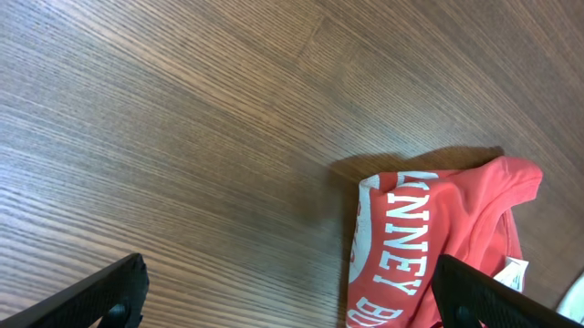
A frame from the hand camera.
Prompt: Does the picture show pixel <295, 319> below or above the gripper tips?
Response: Below.

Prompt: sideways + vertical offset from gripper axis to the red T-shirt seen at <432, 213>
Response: Right: 0.126 metres, down: 0.083 metres.

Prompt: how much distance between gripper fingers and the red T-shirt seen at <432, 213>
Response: 0.211 metres.

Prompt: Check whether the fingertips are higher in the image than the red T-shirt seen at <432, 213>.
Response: No.

